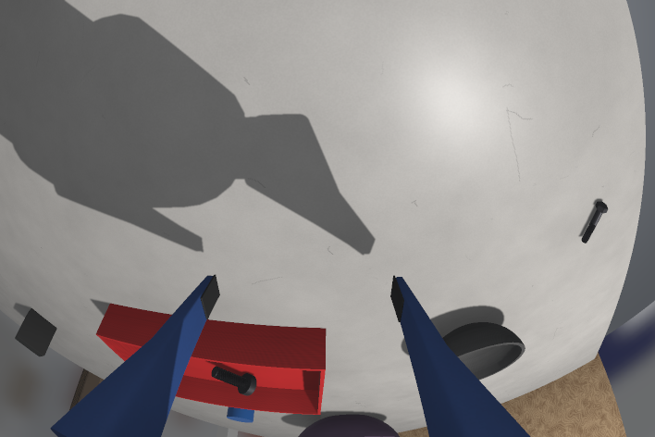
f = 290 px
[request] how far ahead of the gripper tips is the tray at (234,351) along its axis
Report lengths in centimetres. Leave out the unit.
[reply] 2.4
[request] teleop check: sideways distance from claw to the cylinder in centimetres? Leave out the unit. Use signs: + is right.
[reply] -9.4
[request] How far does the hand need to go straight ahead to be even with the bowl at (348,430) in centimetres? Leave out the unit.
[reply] 9.6
